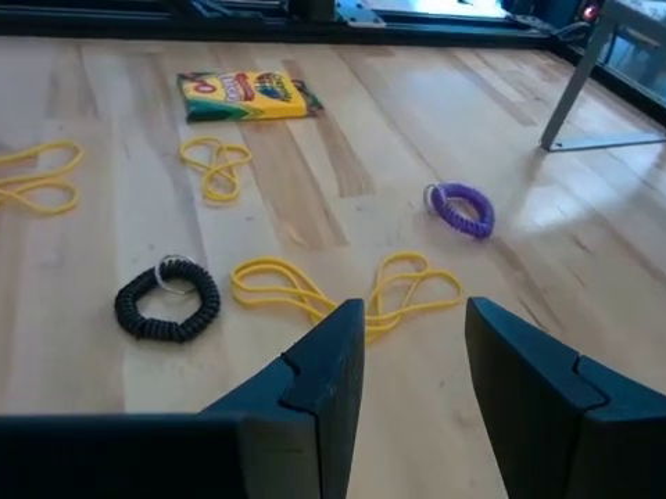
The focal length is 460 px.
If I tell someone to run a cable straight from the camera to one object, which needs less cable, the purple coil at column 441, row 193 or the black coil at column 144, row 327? the black coil
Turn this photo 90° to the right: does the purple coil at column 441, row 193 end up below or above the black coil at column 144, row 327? below
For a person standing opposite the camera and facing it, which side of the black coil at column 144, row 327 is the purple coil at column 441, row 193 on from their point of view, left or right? left
